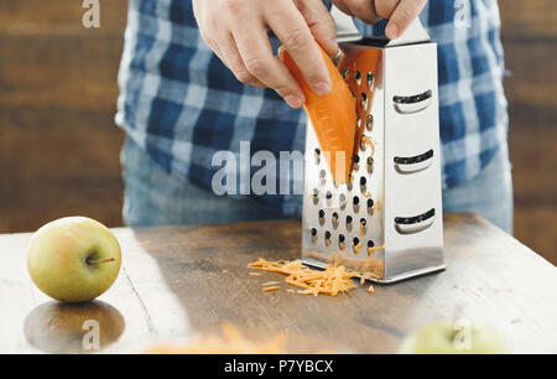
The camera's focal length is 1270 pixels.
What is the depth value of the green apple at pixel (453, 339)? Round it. 88cm
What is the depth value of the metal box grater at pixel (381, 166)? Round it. 100cm
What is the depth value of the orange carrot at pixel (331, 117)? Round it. 99cm
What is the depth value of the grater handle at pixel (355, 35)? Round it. 101cm
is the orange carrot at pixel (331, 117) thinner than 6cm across yes
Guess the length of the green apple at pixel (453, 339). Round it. 7cm
